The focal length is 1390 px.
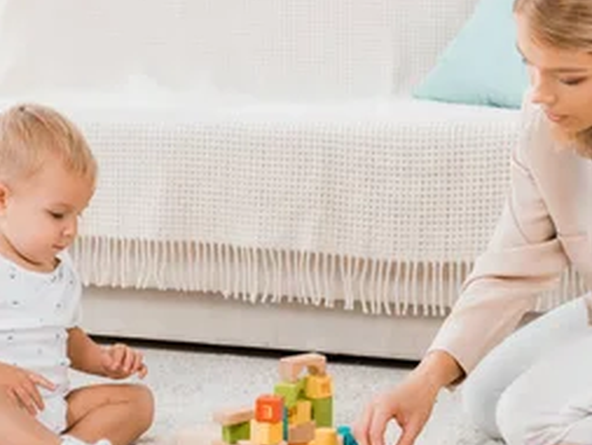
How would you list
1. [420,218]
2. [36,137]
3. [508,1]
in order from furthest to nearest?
[508,1] → [420,218] → [36,137]

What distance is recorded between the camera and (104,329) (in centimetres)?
254

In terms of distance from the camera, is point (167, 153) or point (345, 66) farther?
point (345, 66)

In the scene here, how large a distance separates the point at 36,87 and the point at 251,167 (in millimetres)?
926

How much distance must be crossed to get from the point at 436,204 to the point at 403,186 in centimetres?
6

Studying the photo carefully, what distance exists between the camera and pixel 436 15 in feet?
9.82

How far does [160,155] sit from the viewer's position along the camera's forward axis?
2.40m

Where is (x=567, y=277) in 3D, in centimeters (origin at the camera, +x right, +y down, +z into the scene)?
(44, 9, 224)

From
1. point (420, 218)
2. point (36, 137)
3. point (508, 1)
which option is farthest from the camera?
point (508, 1)

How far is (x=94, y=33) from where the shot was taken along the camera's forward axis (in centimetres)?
316

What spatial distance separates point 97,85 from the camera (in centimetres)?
313

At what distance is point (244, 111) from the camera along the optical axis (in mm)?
2469

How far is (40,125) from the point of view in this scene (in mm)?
1661

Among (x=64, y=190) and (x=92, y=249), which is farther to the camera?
(x=92, y=249)

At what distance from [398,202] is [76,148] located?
0.74 metres

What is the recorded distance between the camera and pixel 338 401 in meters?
2.11

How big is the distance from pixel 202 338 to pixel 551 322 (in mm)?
720

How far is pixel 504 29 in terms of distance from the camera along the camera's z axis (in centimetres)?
276

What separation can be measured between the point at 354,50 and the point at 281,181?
0.76 metres

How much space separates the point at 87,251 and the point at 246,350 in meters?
0.34

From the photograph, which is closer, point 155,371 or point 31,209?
point 31,209

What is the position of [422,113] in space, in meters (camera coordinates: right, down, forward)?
(0.22, -0.19, 2.43)

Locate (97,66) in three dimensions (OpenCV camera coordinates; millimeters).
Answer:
(-448, -350, 3139)
